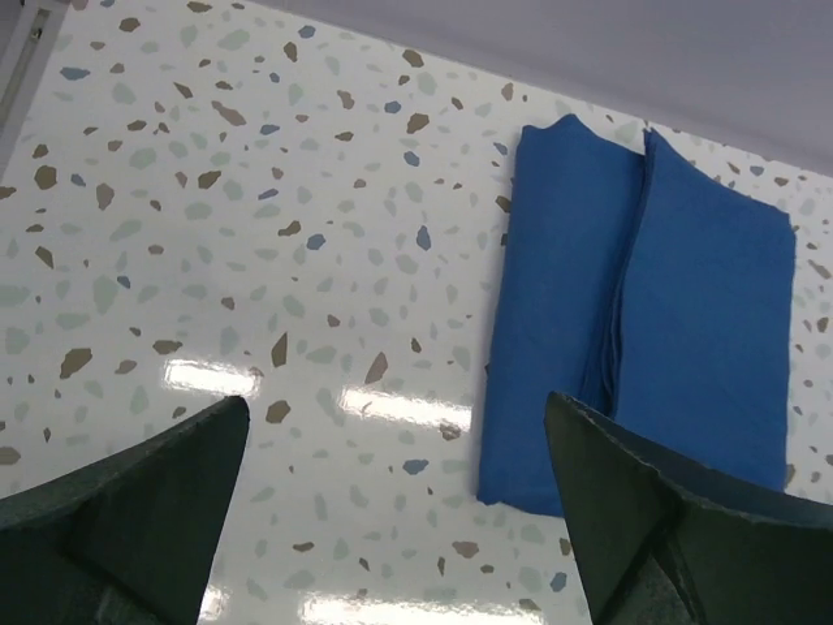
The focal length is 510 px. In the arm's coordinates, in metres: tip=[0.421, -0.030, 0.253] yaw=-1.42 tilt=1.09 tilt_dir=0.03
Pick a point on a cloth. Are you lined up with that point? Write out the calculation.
Cloth: pixel (643, 305)
Where the gripper would land, going straight down: (337, 424)
Gap right in the image ≈ 0.239 m
Gap up in the image ≈ 0.095 m
Image right, in the arm's axes = (cos(yaw), sin(yaw)) = (cos(-1.42), sin(-1.42)) = (0.150, -0.989)
Image up, in the arm's axes = (-sin(yaw), cos(yaw)) = (0.989, 0.150)
Move = gap right * image right + gap up * image up = 0.239 * (0.150, -0.989) + 0.095 * (0.989, 0.150) = (0.130, -0.222) m
Goal = tip + move = (0.421, -0.030) + (0.130, -0.222) = (0.551, -0.252) m
Length of the move = sqrt(0.130^2 + (-0.222)^2) = 0.257 m
Lined up (within 0.02 m)? 0.257 >= 0.02, so no
